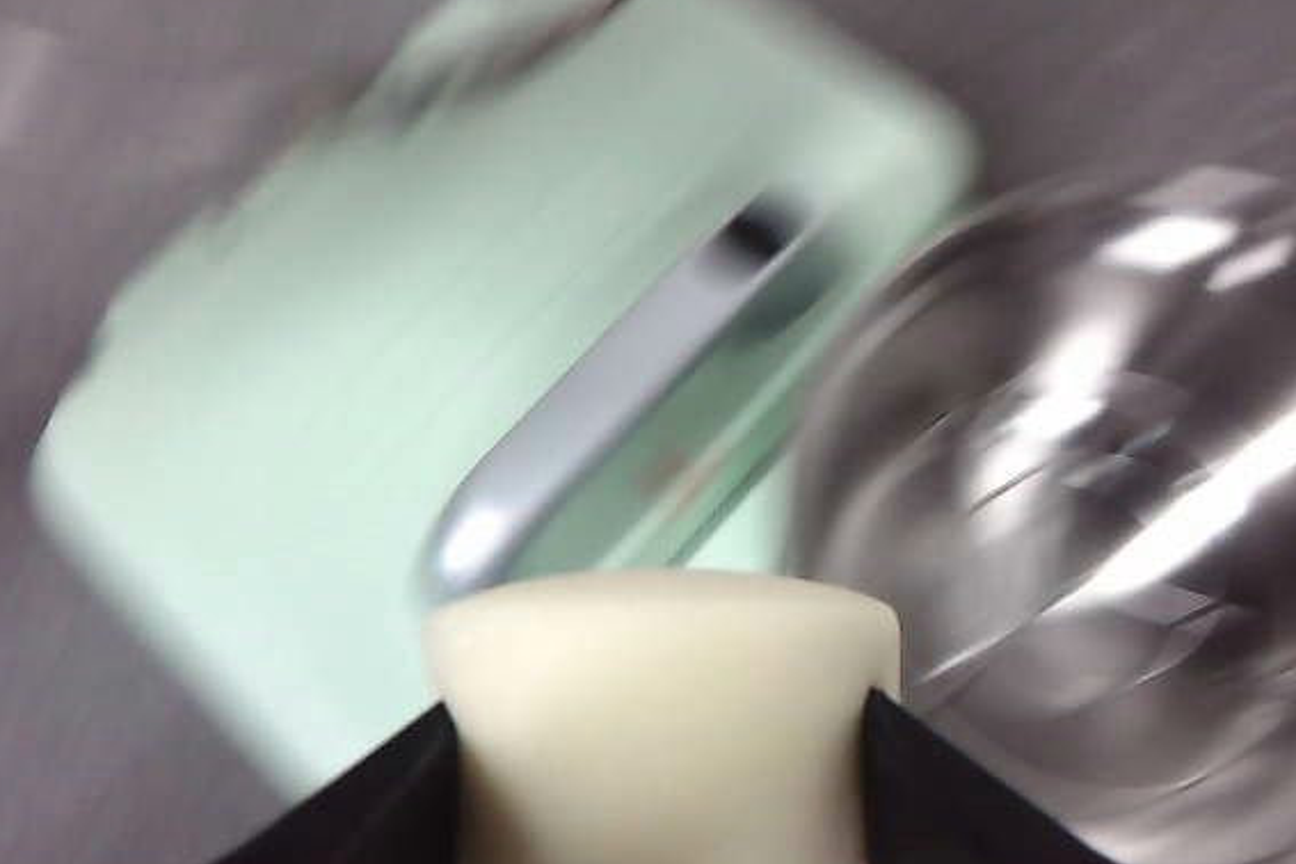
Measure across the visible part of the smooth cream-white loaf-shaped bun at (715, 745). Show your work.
Physical size ≈ 4.2 cm
Opposite edges: (465, 757), (858, 739)
Size in the image = √((858 - 465)² + (757 - 739)²) = 393 px
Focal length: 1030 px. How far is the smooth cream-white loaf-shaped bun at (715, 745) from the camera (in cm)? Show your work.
Distance = focal length × physical size / size in the image = 1030 × 4.2 / 393 = 11.0 cm
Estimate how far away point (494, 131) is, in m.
0.328
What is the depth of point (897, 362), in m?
0.242
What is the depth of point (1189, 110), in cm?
42.0
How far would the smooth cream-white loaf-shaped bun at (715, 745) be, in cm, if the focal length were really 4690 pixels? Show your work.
Distance = focal length × physical size / size in the image = 4690 × 4.2 / 393 = 50.1 cm
